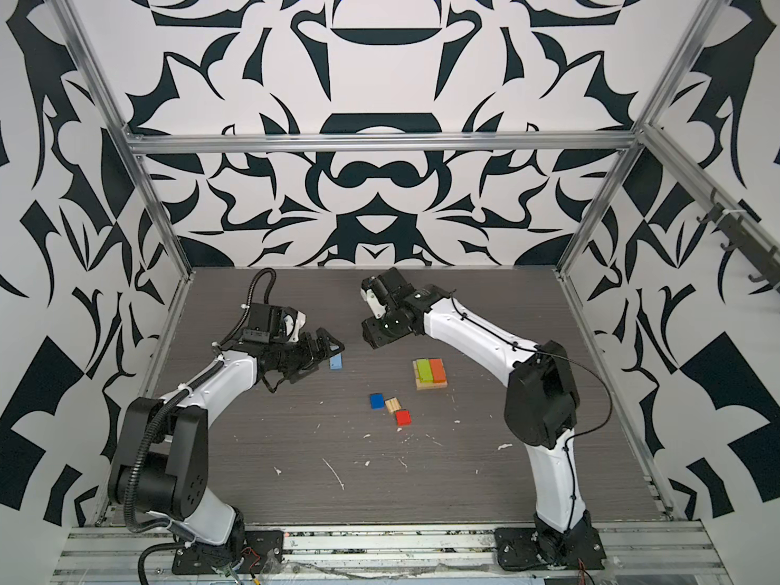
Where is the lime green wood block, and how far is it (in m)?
(423, 365), 0.992 m
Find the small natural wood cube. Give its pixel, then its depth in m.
(393, 404), 0.935 m
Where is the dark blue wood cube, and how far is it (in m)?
(377, 401), 0.943 m
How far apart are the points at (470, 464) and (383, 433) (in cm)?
19.6
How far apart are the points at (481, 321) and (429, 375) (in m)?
0.377
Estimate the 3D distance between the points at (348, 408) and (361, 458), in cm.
12.3
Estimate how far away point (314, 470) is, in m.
0.857
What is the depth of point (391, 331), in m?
0.808
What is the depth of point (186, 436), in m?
0.458
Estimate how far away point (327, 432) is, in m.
0.906
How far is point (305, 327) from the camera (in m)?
0.881
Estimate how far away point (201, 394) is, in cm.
51.6
